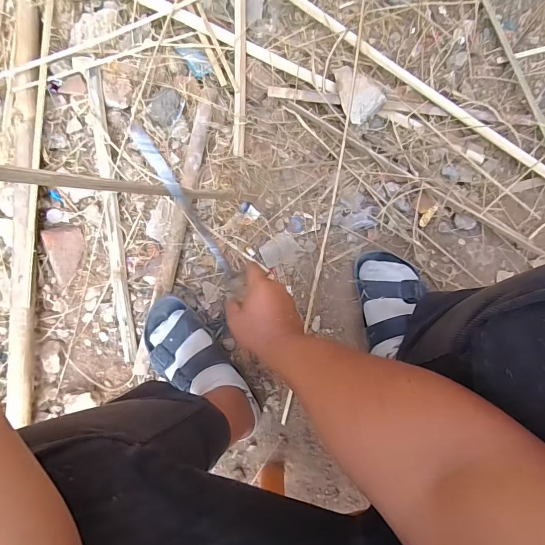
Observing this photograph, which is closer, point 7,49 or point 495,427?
point 495,427

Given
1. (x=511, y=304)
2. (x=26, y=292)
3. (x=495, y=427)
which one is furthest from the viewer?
(x=26, y=292)

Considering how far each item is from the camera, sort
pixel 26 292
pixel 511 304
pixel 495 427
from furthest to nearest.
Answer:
pixel 26 292 → pixel 511 304 → pixel 495 427

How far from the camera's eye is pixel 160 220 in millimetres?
644

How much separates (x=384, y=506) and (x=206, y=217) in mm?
512

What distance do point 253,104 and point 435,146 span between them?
313 mm

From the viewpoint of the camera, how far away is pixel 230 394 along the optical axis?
1.833 ft

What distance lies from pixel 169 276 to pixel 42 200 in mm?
263

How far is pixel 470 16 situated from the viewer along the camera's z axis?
23.31 inches

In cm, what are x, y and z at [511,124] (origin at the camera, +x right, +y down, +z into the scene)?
(38.0, -23.5, 58.0)

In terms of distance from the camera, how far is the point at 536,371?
0.728ft

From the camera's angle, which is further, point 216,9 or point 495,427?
point 216,9

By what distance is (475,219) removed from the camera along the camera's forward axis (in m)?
0.60

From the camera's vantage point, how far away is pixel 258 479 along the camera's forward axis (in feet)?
2.12

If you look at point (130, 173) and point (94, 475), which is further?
point (130, 173)

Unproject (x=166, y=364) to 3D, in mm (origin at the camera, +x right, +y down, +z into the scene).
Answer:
(-175, 151, 601)

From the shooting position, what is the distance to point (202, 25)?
0.59 m

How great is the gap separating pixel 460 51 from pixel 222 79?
391 millimetres

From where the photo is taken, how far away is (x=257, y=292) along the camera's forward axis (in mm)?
453

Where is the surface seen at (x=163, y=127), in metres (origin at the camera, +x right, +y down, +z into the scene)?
(-0.189, -0.252, 0.631)

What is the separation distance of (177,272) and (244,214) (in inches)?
6.13

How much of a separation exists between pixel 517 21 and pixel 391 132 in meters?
0.26

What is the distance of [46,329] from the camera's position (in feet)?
2.19
